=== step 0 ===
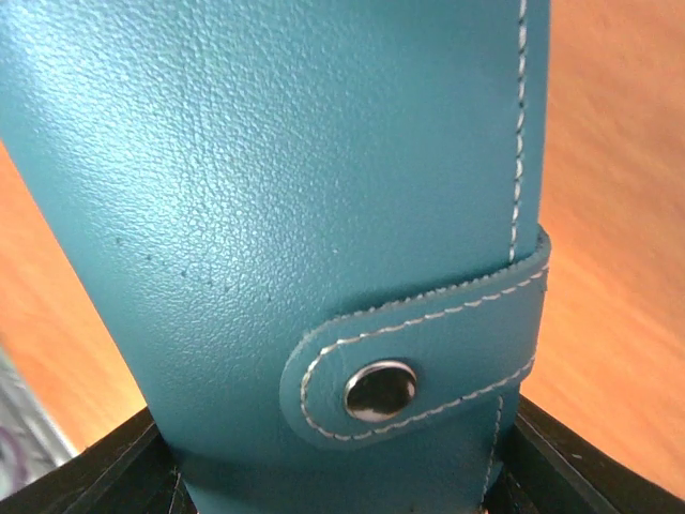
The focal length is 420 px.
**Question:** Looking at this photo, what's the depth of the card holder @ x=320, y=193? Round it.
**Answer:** It's roughly 0.05m from the lens.

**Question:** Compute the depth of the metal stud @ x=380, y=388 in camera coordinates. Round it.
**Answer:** Estimated at 0.06m.

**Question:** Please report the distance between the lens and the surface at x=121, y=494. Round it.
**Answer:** The surface at x=121, y=494 sits about 0.06m away.

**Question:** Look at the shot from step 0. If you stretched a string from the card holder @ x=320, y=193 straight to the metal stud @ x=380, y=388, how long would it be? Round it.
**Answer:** roughly 0.03m

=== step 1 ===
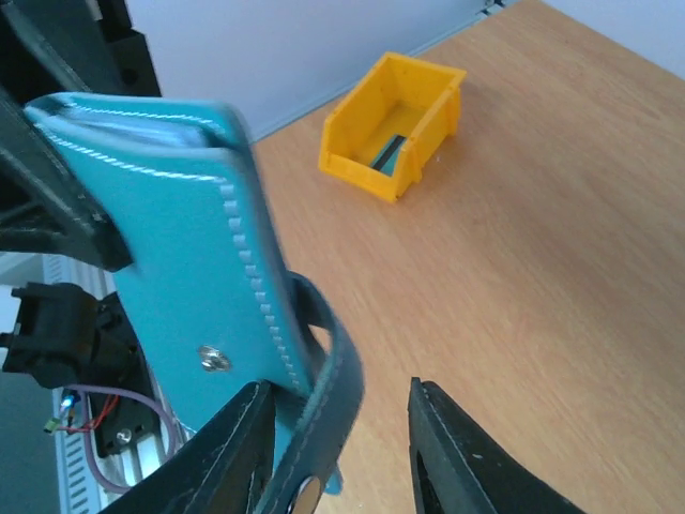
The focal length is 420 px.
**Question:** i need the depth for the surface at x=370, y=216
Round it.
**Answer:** It's roughly 0.53m from the lens.

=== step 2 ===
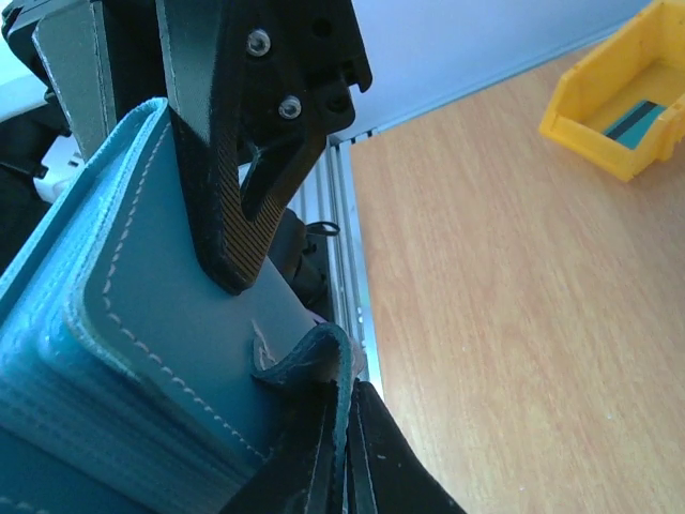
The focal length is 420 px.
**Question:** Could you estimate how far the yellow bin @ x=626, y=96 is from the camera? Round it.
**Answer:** It's about 0.50m away.

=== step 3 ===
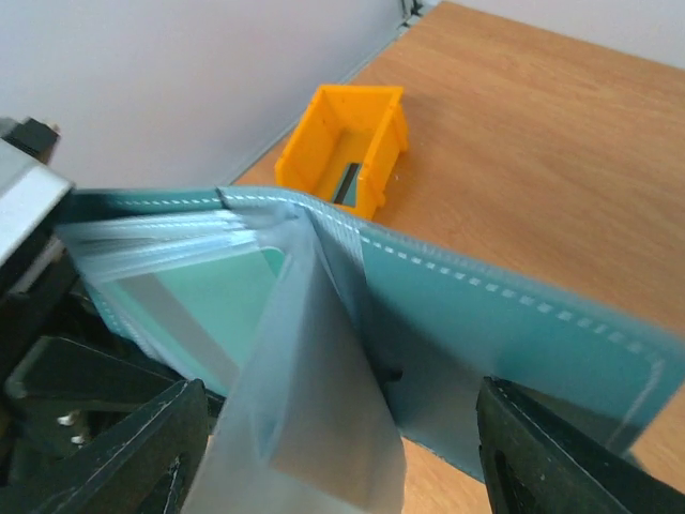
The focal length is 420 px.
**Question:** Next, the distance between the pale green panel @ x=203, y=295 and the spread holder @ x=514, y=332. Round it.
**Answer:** Around 0.08m.

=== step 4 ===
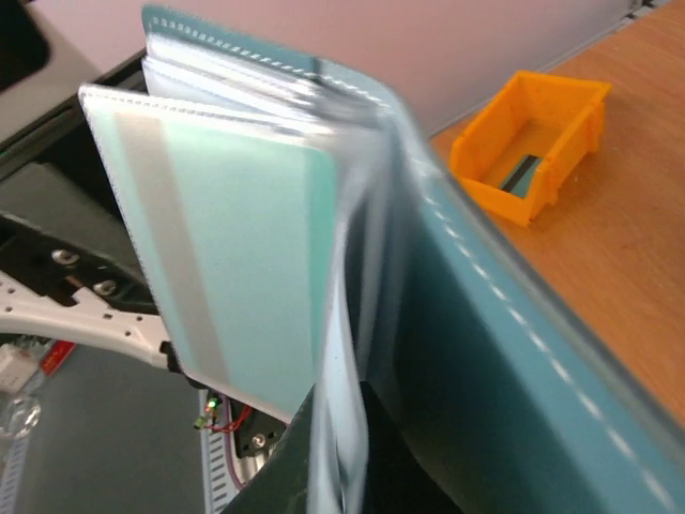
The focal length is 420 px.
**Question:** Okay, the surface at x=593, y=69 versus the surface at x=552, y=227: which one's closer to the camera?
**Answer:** The surface at x=552, y=227, by the look of it.

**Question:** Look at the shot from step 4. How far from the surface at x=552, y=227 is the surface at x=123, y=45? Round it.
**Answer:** About 0.56m apart.

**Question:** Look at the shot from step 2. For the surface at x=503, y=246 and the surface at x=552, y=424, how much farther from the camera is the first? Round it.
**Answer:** My estimate is 0.10m.

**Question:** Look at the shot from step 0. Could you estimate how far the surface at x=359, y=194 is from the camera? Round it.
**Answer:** Depth: 0.05m.

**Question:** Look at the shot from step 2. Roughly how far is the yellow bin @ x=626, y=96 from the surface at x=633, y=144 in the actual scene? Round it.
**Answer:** approx 0.07m

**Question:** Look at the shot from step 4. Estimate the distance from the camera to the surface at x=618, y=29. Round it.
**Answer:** Looks like 0.63m.

